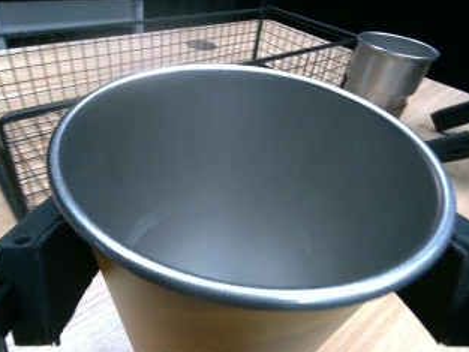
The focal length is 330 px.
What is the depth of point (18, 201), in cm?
19.0
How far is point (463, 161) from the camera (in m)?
0.327
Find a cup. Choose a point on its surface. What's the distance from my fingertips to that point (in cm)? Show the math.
Where the fingertips would meet: pixel (230, 195), depth ≈ 11.2 cm
Cup: pixel (393, 59), depth ≈ 30.1 cm
Ahead = object depth - fingertip depth = 30.1 - 11.2 = 18.9 cm
Right of the fingertips ≈ 17.1 cm
Down from the fingertips ≈ -11.6 cm
Straight-line distance = √(ahead² + right² + down²) = √(18.9² + 17.1² + (-11.6)²) = 28.0 cm
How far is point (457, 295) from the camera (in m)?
0.064
